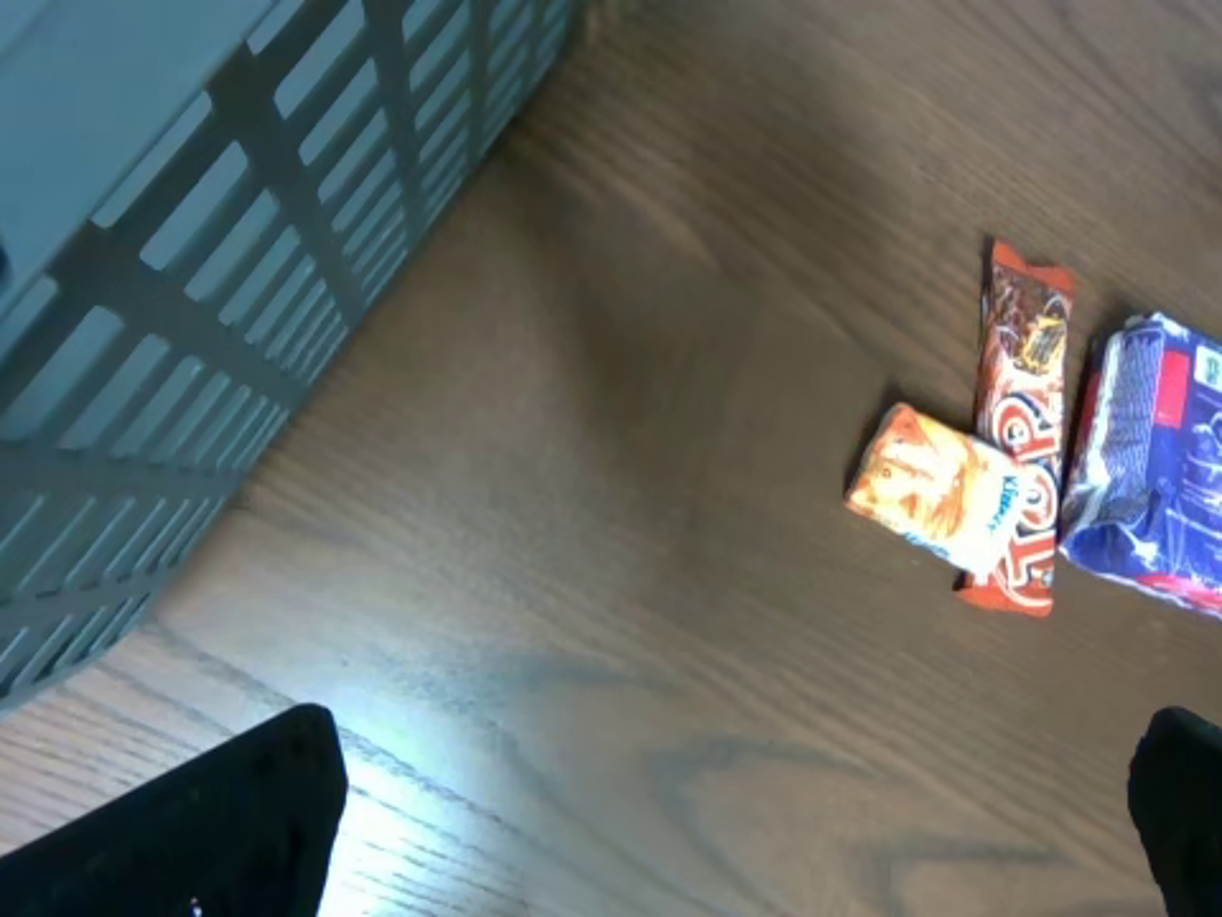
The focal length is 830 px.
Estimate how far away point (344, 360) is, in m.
0.342
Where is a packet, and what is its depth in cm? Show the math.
Pixel: (1024, 291)
Edge pixels: (976, 425), (1060, 431)
Apparent size = √((1060 - 976)² + (431 - 425)²) = 84 px
Physical size ≈ 4.1 cm
Distance from the camera = focal length · physical size / apparent size = 830 · 4.1 / 84 = 40.5 cm
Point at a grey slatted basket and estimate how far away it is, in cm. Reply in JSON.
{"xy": [92, 436], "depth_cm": 17.6}
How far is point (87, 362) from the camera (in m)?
0.155
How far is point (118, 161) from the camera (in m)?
0.127
